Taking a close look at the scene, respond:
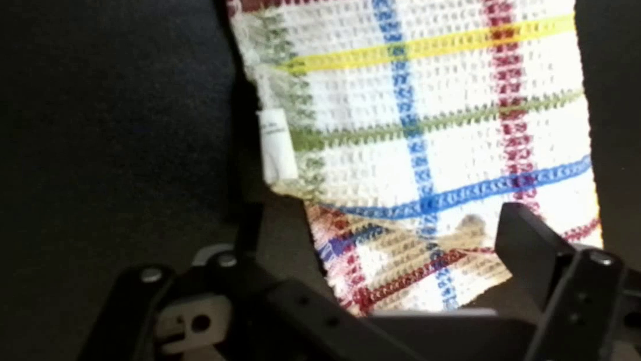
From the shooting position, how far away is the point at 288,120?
5.81 inches

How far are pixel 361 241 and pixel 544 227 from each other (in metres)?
0.069

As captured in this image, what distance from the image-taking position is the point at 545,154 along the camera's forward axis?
0.174 meters

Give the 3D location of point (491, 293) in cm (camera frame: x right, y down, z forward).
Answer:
(8.4, 5.6, 21.4)

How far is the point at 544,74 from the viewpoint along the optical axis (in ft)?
0.555

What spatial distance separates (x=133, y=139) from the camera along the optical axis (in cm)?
14.8

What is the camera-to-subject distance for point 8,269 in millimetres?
140

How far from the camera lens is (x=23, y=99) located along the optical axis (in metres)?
0.134

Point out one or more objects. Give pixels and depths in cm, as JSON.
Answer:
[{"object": "towel", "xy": [454, 86], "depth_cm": 16.6}]

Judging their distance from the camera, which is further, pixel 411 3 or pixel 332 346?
pixel 411 3

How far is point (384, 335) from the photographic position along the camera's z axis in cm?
7.9

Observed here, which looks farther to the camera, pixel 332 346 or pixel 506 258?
pixel 506 258

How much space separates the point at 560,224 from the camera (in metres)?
0.179

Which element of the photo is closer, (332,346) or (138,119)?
(332,346)

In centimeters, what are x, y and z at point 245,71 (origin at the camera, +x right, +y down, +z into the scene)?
(-2.6, -3.8, 14.9)

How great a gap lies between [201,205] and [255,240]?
1.56 inches

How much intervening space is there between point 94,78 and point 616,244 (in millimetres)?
266

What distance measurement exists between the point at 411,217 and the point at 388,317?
0.071m
